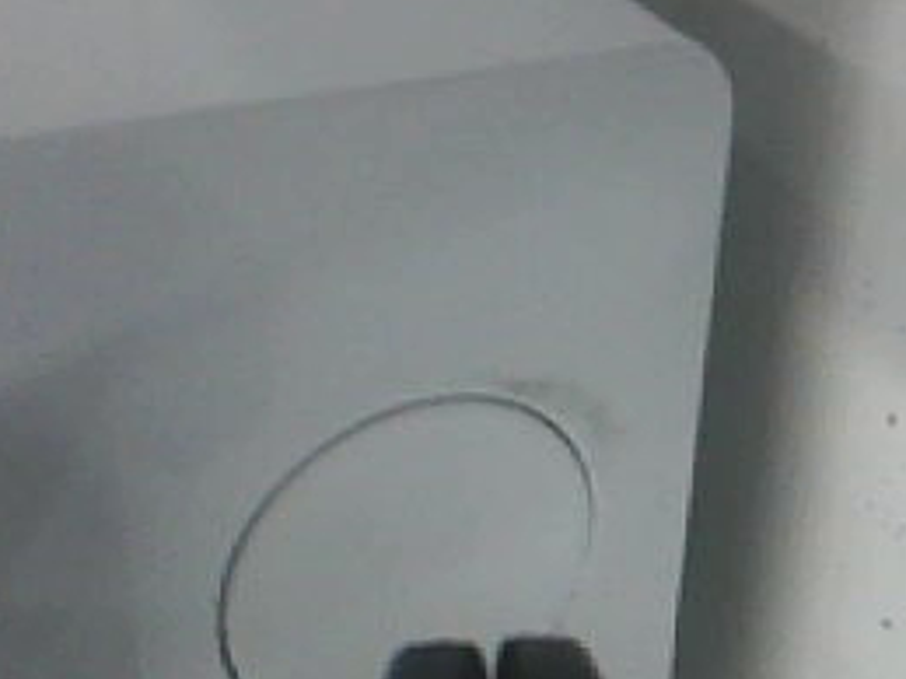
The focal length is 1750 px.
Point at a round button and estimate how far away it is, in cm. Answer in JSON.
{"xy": [407, 554], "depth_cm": 14.6}
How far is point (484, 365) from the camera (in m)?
0.14
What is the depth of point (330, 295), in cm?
13.2
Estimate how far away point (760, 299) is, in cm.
17.7
